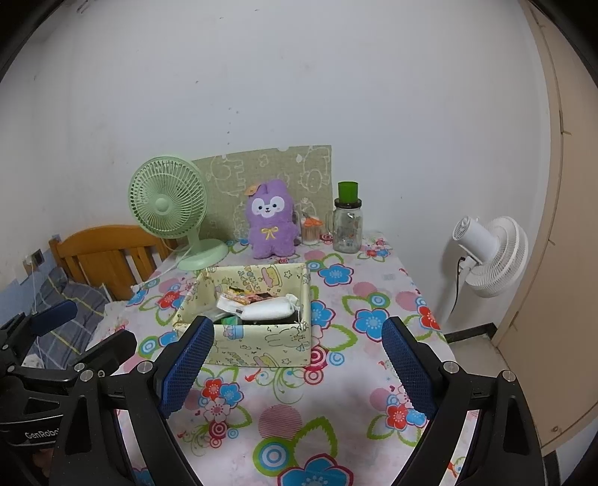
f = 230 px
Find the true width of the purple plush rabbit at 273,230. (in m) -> 0.123 m
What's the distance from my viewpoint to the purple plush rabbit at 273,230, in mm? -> 605 mm
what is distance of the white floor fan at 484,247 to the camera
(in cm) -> 54.0 cm
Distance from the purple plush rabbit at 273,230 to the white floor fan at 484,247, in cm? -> 65.2 cm
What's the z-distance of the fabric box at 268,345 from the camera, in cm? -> 29.1 cm
